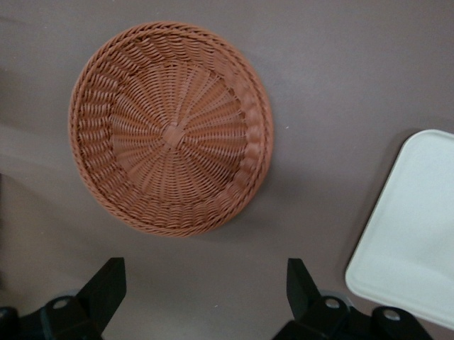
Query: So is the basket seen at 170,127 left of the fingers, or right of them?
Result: Left
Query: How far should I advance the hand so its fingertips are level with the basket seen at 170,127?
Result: 271 millimeters
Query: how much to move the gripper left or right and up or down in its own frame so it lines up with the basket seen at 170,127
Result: Left: 75 millimeters, up: 78 millimeters
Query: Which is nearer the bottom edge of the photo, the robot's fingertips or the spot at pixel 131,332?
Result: The spot at pixel 131,332
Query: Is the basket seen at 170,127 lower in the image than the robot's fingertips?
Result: No
